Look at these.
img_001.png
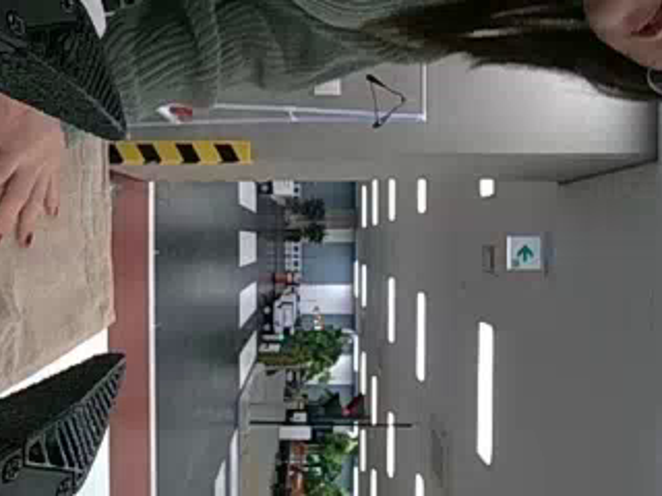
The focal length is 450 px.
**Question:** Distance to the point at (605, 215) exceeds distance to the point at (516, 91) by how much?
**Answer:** About 0.41 m.

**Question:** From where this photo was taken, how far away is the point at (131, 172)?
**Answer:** The point at (131, 172) sits about 2.49 m away.

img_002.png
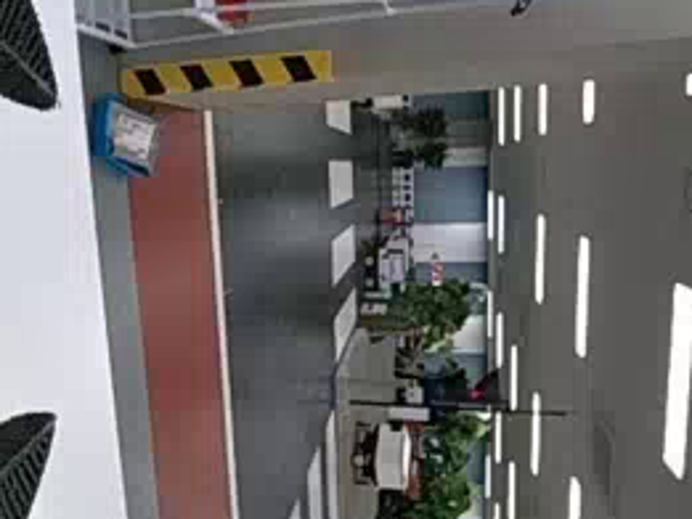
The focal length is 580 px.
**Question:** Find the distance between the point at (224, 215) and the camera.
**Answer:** I'd say 3.28 m.

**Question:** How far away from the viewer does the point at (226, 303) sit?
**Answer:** It's 3.30 m away.

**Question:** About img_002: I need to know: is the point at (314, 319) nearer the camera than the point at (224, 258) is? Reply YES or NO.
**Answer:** NO

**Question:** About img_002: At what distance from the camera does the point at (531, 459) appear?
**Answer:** I'd say 9.00 m.

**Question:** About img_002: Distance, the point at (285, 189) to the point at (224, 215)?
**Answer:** Best guess: 1.43 m.

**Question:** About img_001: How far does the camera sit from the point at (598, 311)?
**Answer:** The camera is 2.58 m from the point at (598, 311).

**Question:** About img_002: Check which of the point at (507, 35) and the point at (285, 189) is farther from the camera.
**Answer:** The point at (285, 189) is farther.

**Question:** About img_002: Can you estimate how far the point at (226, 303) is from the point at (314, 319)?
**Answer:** I'd say 2.43 m.

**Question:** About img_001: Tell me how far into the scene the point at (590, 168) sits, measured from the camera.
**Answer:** Close to 2.45 m.

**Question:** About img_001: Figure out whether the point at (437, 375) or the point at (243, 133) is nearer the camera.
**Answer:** The nearer one is the point at (243, 133).

